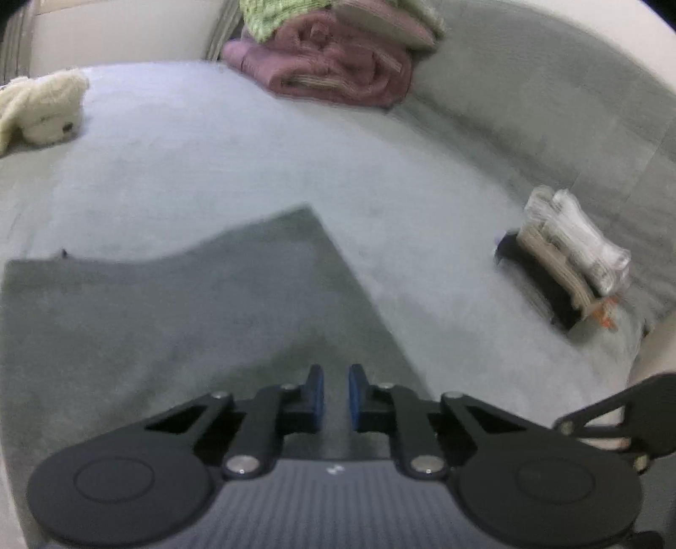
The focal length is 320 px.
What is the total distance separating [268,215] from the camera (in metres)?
0.31

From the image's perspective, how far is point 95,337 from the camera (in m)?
0.16

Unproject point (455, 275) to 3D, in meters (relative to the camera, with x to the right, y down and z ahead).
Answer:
(0.138, -0.022, 0.340)

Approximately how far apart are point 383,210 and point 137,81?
0.82 meters

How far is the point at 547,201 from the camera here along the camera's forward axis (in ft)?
1.13

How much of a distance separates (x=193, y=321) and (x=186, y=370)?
1.45 inches

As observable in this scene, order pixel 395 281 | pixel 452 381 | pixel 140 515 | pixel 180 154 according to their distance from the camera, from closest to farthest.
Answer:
1. pixel 140 515
2. pixel 452 381
3. pixel 395 281
4. pixel 180 154

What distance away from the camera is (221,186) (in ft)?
1.06

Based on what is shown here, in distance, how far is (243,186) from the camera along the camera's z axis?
0.34 metres

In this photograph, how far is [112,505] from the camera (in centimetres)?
3.6

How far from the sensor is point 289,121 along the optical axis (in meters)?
0.56

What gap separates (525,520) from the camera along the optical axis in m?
0.04

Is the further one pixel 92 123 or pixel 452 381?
pixel 92 123

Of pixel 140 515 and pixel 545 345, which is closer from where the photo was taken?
pixel 140 515

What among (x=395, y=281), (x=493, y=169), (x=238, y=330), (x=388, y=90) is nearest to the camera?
(x=238, y=330)

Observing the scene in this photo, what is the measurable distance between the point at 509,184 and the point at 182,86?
881 millimetres

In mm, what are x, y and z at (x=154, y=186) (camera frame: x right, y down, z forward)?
(-196, -119, 288)

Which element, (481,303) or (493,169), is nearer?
(481,303)

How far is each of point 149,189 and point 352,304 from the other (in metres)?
0.24

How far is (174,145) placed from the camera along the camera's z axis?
1.201 feet

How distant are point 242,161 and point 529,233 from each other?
394mm

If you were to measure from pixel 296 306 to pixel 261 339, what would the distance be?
0.133 feet

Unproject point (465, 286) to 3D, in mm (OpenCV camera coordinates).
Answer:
(146, -9, 330)
